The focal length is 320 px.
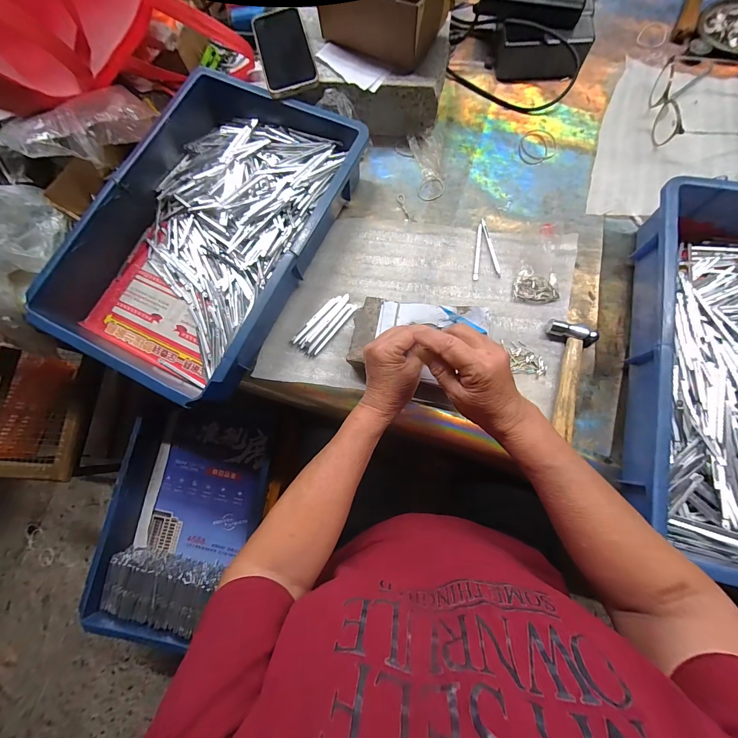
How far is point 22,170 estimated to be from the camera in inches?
19.43

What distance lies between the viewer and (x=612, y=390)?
15.82 inches

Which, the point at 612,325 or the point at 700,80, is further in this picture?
the point at 700,80

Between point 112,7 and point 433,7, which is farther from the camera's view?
point 112,7

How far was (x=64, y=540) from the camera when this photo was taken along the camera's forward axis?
87.6 cm

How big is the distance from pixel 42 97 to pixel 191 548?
0.755m

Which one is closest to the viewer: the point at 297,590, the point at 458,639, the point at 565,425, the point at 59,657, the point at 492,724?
the point at 492,724

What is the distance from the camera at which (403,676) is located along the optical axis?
0.594ft

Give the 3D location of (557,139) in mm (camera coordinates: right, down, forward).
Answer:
(285, -346, 481)

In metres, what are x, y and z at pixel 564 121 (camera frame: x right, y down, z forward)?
(0.298, -0.378, 0.486)

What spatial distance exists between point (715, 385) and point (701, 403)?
2.8 cm

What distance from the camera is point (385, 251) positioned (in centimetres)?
46.3

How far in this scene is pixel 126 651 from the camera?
820 millimetres

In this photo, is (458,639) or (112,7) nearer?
(458,639)

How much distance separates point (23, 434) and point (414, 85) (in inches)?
49.90

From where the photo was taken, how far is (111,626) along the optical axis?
22.28 inches

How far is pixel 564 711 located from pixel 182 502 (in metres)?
0.699

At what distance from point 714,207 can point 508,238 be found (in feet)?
0.754

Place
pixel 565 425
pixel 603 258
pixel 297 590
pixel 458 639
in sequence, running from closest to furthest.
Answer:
pixel 458 639 < pixel 297 590 < pixel 565 425 < pixel 603 258

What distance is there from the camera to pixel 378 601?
22.7 centimetres

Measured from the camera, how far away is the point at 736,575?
11.51 inches

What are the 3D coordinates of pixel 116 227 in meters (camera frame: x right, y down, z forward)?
(-0.349, -0.196, 0.441)

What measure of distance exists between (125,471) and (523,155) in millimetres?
880
